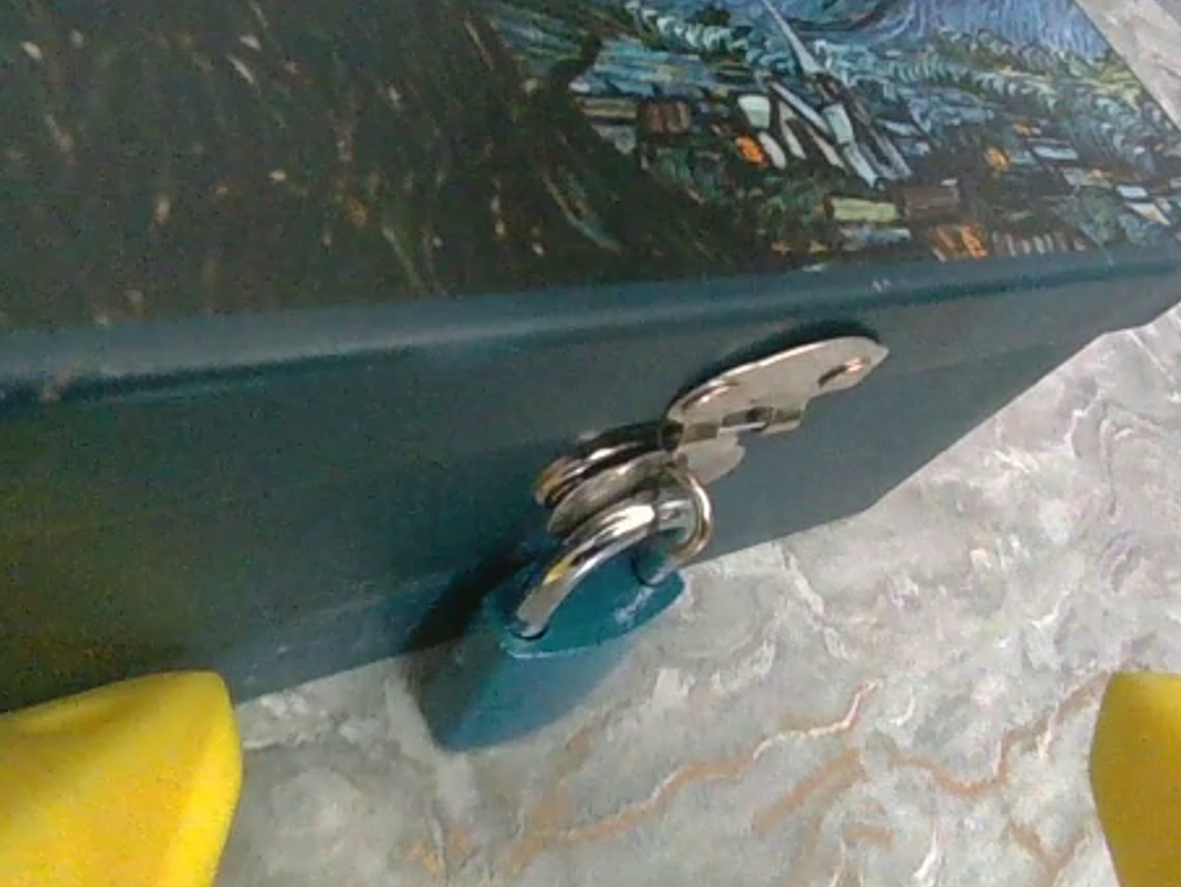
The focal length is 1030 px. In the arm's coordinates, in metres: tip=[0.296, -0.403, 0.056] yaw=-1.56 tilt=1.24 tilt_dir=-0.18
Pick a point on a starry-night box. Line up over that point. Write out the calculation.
Starry-night box: pixel (454, 58)
Going straight down, the gripper lands at: (508, 840)
Error right in the image ≈ -0.039 m
Error up in the image ≈ 0.026 m
Image right, in the arm's axes = (cos(yaw), sin(yaw)) = (cos(-1.56), sin(-1.56)) = (0.011, -1.000)
Image up, in the arm's axes = (-sin(yaw), cos(yaw)) = (1.000, 0.011)
Move = error right * image right + error up * image up = -0.039 * (0.011, -1.000) + 0.026 * (1.000, 0.011) = (0.026, 0.039) m
Target = tip + move = (0.296, -0.403) + (0.026, 0.039) = (0.322, -0.364) m
Length of the move = sqrt(0.026^2 + 0.039^2) = 0.047 m
Lined up to begin with (within 0.02 m)? 0.047 >= 0.02, so no
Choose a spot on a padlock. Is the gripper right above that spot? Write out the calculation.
Padlock: pixel (556, 635)
Going straight down, the gripper lands at: (508, 840)
Error right in the image ≈ -0.008 m (as if seen from straight overhead; perspective puts the point's pixel right of the landing spot)
Error up in the image ≈ 0.011 m
Image right, in the arm's axes = (cos(yaw), sin(yaw)) = (cos(-1.56), sin(-1.56)) = (0.011, -1.000)
Image up, in the arm's axes = (-sin(yaw), cos(yaw)) = (1.000, 0.011)
Move = error right * image right + error up * image up = -0.008 * (0.011, -1.000) + 0.011 * (1.000, 0.011) = (0.011, 0.008) m
Target = tip + move = (0.296, -0.403) + (0.011, 0.008) = (0.307, -0.395) m
Length of the move = sqrt(0.011^2 + 0.008^2) = 0.014 m
Lined up (within 0.02 m)? 0.014 < 0.02, so yes
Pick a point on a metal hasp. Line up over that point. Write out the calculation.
Metal hasp: pixel (780, 384)
Going straight down, the gripper lands at: (508, 840)
Error right in the image ≈ -0.004 m
Error up in the image ≈ 0.019 m
Image right, in the arm's axes = (cos(yaw), sin(yaw)) = (cos(-1.56), sin(-1.56)) = (0.011, -1.000)
Image up, in the arm's axes = (-sin(yaw), cos(yaw)) = (1.000, 0.011)
Move = error right * image right + error up * image up = -0.004 * (0.011, -1.000) + 0.019 * (1.000, 0.011) = (0.019, 0.004) m
Target = tip + move = (0.296, -0.403) + (0.019, 0.004) = (0.315, -0.399) m
Length of the move = sqrt(0.019^2 + 0.004^2) = 0.019 m
Lined up to begin with (within 0.02 m)? 0.019 < 0.02, so yes
